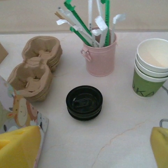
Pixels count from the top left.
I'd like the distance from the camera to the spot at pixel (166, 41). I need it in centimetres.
28.0 centimetres from the camera.
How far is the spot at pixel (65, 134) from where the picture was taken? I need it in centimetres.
I'd estimate 33.9 centimetres.
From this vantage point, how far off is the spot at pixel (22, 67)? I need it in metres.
Its depth is about 0.393 metres.
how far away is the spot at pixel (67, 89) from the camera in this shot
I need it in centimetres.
I'd estimate 41.6 centimetres.
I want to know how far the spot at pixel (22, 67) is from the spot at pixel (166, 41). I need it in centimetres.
Just about 36.7 centimetres.
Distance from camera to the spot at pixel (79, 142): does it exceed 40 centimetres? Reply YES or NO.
NO.
